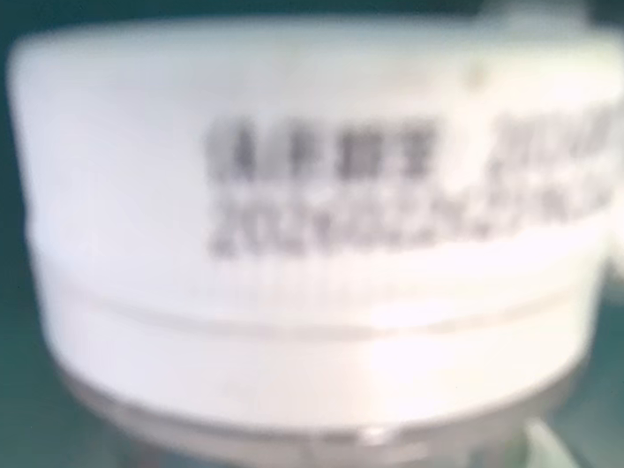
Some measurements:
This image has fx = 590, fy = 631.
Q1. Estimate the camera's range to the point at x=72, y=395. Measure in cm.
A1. The camera is 16.9 centimetres from the point at x=72, y=395.

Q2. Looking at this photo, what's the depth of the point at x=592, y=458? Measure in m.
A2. About 0.177 metres.

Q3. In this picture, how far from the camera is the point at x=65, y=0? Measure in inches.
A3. Around 6.5 inches.

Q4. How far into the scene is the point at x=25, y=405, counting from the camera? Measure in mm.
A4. About 170 millimetres from the camera.

